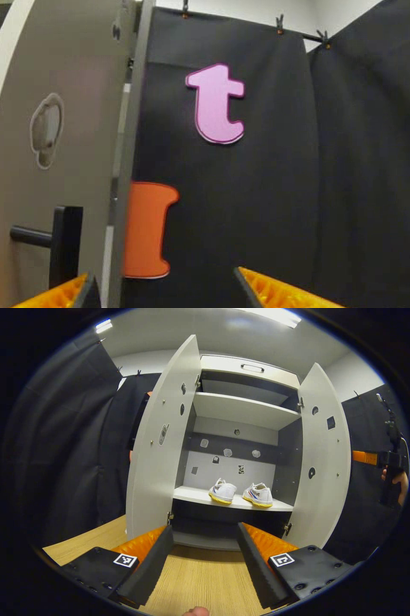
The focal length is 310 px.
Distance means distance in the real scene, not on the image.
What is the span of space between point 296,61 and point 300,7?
1241 millimetres

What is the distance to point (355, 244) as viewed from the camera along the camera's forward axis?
2.503 ft

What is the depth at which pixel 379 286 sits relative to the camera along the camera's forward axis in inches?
25.37

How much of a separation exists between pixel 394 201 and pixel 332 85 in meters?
0.53

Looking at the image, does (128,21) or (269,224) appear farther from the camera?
(269,224)

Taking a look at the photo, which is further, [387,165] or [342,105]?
[342,105]

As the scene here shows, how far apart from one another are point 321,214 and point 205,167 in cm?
41.8

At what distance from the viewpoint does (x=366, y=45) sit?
0.87 metres

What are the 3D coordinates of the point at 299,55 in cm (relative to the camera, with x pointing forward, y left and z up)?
(107.3, -37.9, 41.8)

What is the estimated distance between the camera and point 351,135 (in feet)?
2.91

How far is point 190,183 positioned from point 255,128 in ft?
0.94

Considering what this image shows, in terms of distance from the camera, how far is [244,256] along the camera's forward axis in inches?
32.43

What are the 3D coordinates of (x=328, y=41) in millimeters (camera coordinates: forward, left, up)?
(1086, -527, 502)

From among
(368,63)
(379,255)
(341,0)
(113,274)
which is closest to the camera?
(113,274)

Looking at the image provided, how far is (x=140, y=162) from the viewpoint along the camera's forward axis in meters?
0.83

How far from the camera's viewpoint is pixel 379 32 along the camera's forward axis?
804mm

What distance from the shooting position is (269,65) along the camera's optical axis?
1036mm

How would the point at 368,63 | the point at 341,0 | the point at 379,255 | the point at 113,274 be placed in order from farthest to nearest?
1. the point at 341,0
2. the point at 368,63
3. the point at 379,255
4. the point at 113,274

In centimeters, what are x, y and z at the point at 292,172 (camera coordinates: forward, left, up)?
(91.9, -27.4, -7.0)

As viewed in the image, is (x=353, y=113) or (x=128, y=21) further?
(x=353, y=113)

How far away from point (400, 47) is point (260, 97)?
511mm

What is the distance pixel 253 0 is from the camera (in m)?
1.79

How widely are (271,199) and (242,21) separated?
0.76 m
